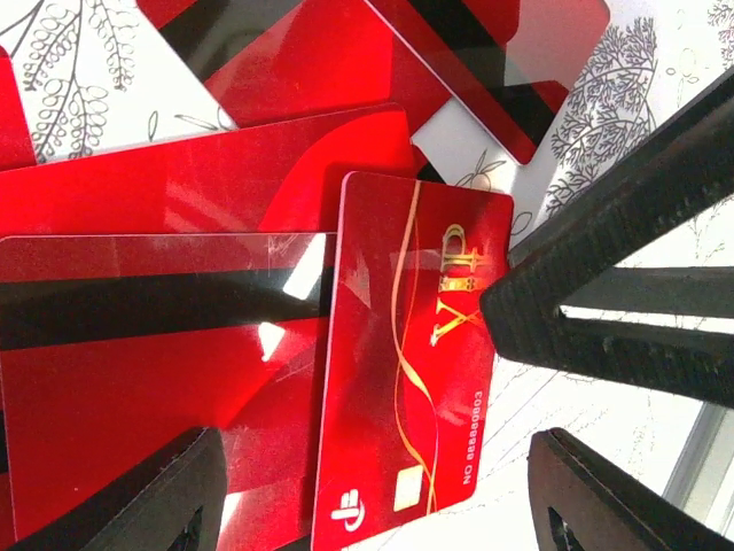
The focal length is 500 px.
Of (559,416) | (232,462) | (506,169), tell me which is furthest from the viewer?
(559,416)

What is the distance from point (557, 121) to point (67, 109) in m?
0.117

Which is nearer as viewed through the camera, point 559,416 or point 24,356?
point 24,356

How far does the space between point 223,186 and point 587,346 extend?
76mm

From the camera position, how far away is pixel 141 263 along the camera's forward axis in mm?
90

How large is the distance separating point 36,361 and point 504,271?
106mm

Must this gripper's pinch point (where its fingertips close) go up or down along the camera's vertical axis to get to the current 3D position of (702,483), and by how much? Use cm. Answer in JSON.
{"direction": "down", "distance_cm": 5.3}

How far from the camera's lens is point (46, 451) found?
88 mm

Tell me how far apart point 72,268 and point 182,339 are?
0.023 m

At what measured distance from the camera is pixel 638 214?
8.0 centimetres

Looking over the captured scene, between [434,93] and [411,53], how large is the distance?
0.010 metres

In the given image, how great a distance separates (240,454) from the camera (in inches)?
4.14

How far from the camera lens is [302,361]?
108mm

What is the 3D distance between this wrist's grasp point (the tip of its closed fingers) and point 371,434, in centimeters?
2.4

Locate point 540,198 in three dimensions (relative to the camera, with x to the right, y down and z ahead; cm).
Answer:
(4.8, -2.1, 13.7)

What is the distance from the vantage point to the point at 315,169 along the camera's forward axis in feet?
0.341

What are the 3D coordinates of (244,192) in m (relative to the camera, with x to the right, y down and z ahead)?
(-0.024, -0.016, 0.098)

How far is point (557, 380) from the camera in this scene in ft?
0.497

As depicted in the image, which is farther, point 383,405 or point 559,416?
point 559,416

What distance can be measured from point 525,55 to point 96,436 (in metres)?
0.129

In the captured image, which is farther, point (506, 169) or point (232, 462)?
point (506, 169)

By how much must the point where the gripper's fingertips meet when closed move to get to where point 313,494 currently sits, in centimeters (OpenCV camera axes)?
(-1.5, 1.6, 2.0)

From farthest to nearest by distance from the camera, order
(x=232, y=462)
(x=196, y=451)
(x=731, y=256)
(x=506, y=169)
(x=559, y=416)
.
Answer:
(x=731, y=256), (x=559, y=416), (x=506, y=169), (x=232, y=462), (x=196, y=451)

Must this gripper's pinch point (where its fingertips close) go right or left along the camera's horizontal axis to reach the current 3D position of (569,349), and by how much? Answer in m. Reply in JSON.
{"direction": "right", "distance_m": 0.037}

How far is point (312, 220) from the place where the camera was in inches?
4.14

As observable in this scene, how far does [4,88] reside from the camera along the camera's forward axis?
0.255 feet

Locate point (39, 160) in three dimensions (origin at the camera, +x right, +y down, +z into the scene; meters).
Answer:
(-0.054, -0.019, 0.081)
